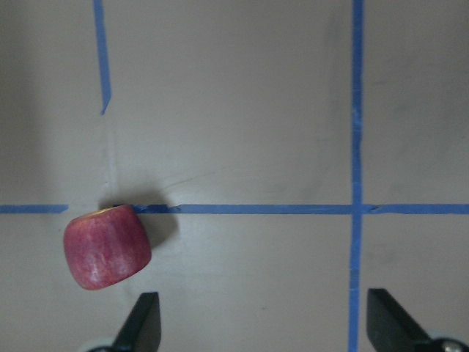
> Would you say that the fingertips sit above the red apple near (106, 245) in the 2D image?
no
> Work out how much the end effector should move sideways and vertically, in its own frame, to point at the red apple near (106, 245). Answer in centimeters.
left: 12.8 centimeters / down: 2.0 centimeters
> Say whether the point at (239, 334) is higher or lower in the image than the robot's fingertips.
lower
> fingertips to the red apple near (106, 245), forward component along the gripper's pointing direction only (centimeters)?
14.2 centimeters
